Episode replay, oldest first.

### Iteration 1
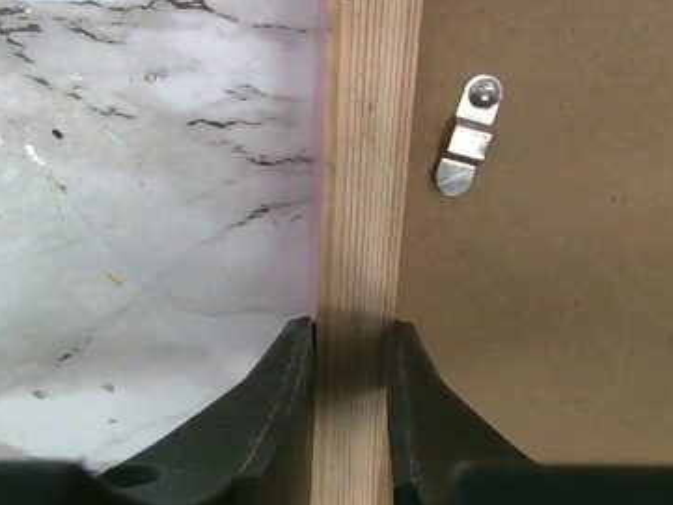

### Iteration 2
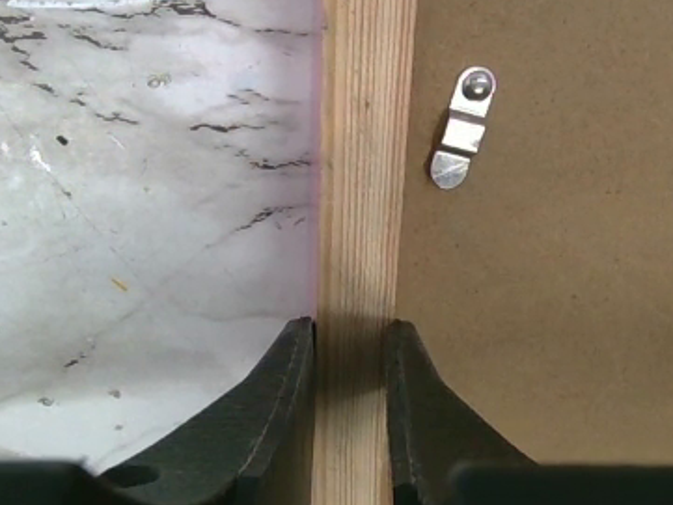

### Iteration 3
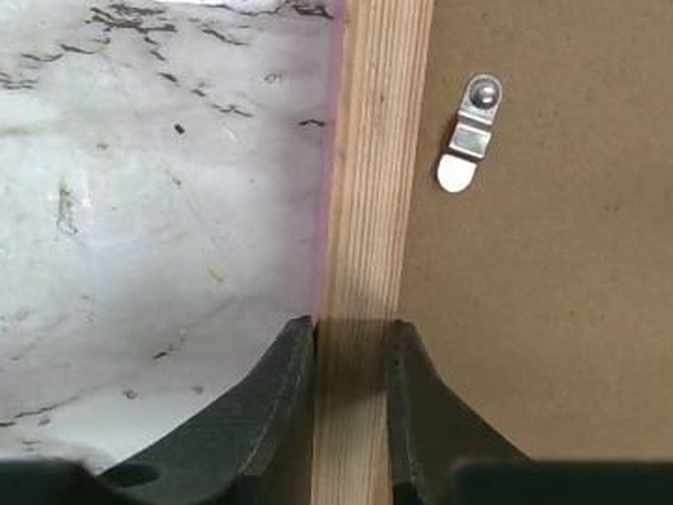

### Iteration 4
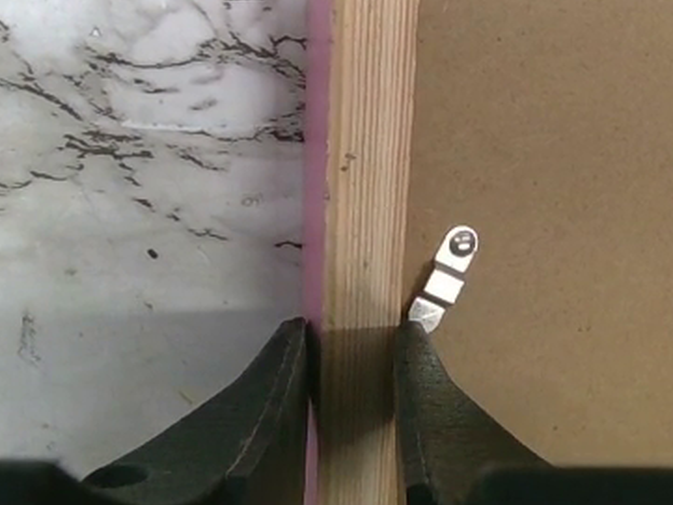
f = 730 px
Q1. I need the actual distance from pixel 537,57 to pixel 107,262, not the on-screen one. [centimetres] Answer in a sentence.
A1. I'd say 9.3 cm.

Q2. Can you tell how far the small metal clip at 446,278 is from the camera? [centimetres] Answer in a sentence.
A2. The depth is 15.0 cm.

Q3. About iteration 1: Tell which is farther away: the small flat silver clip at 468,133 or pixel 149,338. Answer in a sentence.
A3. The more distant is pixel 149,338.

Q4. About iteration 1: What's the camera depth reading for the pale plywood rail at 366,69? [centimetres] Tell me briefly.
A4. 12.1 cm, roughly.

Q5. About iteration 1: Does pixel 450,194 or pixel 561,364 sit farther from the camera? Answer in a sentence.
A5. The more distant is pixel 561,364.

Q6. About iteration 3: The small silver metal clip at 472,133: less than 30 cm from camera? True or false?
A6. true

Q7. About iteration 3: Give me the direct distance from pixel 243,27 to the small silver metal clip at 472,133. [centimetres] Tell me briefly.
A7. Just about 5.1 cm.

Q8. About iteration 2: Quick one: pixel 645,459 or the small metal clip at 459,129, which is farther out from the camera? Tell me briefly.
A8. Pixel 645,459, by depth.

